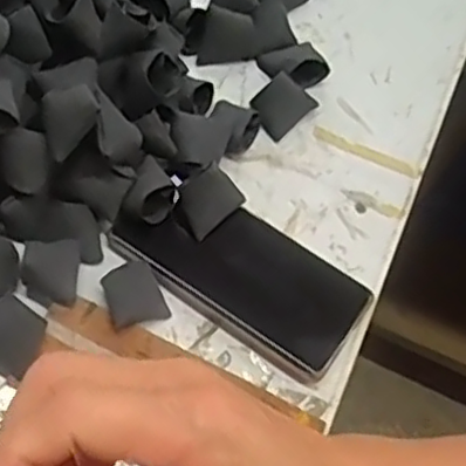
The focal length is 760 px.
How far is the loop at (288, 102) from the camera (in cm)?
54.2
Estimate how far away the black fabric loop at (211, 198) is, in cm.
48.9
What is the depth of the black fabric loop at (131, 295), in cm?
47.1
